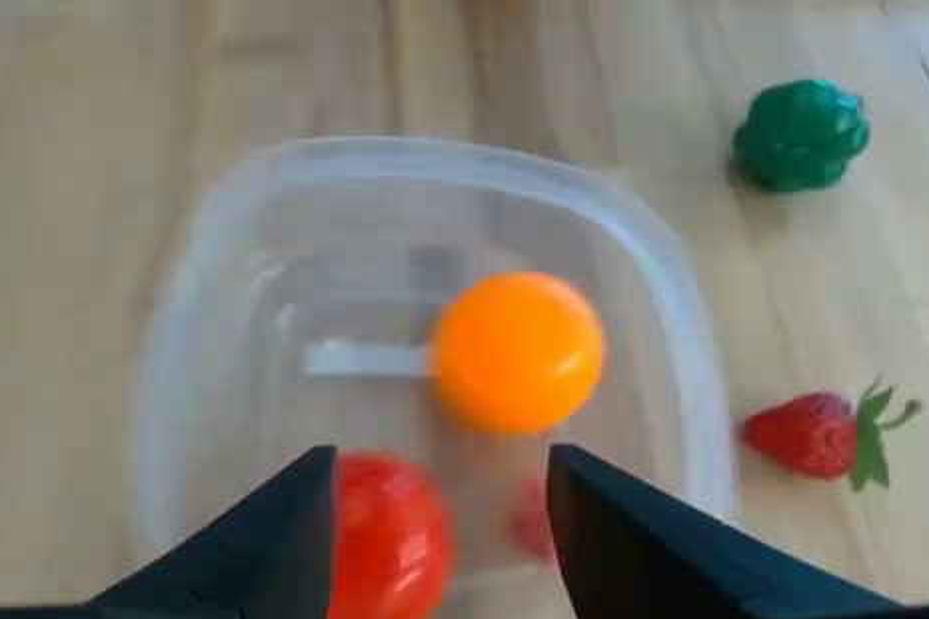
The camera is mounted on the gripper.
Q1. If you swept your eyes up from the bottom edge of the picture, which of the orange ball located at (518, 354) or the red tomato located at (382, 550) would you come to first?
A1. the red tomato

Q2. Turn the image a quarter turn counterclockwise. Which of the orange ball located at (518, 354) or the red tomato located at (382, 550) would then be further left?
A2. the orange ball

